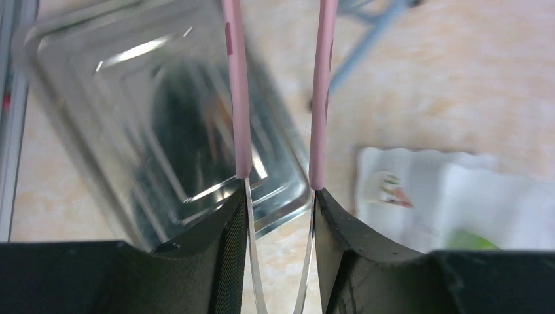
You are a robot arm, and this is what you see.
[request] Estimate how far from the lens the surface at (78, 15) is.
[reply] About 12.9 in.
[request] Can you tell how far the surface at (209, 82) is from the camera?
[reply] About 14.6 in.
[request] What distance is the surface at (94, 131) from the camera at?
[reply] About 13.3 in.
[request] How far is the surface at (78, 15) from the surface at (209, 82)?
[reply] About 6.5 in.
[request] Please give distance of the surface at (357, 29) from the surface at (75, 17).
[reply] About 14.5 in.
